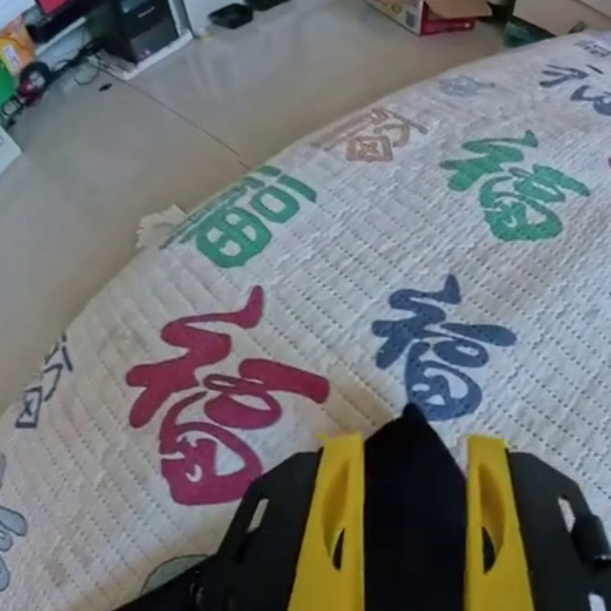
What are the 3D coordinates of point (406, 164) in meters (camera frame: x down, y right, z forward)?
(-0.123, 0.077, 0.324)

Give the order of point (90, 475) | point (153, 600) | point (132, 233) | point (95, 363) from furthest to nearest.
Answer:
1. point (132, 233)
2. point (95, 363)
3. point (90, 475)
4. point (153, 600)

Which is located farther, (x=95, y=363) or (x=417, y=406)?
(x=95, y=363)

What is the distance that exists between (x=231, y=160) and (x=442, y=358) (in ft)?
3.476

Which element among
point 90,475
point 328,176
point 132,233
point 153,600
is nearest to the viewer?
point 153,600

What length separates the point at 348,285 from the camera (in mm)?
272

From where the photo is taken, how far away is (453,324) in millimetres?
244

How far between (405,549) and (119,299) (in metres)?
0.276

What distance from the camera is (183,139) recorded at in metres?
1.232

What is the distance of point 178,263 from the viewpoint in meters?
0.307

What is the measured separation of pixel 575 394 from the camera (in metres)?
0.205

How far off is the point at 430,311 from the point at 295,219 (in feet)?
0.417

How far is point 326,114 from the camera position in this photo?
1.176 meters

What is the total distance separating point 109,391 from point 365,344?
7.28 inches

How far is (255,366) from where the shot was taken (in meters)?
0.253

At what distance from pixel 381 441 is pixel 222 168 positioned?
1082 millimetres

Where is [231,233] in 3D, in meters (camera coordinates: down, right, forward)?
(-0.057, -0.057, 0.311)

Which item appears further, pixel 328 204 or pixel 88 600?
pixel 328 204

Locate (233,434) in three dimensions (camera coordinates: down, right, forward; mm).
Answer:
(77, -48, 236)

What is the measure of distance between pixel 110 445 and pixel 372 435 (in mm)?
183

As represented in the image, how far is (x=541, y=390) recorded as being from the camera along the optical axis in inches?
8.34

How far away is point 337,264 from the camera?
0.926ft

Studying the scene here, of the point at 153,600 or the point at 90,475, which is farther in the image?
the point at 90,475
